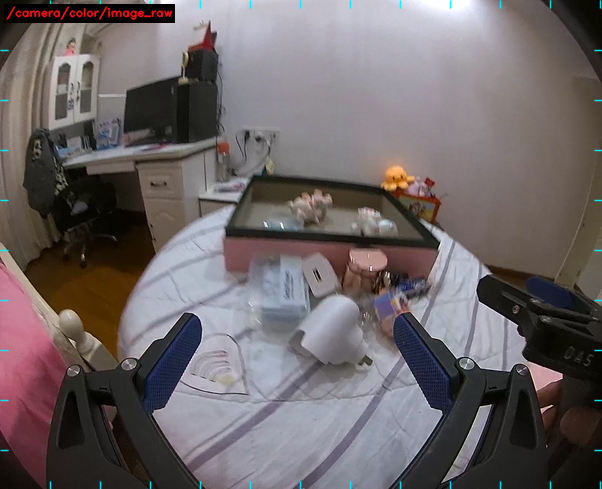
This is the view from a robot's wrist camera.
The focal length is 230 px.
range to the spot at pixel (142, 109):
45.1in.
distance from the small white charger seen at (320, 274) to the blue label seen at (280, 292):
1.7in.
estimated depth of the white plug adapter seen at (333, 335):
6.3in.
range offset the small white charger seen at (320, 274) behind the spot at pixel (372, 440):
4.2in.
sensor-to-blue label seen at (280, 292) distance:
8.3in.
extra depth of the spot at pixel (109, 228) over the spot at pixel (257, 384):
52.2in.
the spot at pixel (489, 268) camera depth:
61.8in.
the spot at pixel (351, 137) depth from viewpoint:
50.9in.
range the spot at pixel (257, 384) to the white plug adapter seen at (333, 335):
2.8in.
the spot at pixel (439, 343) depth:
2.9in.
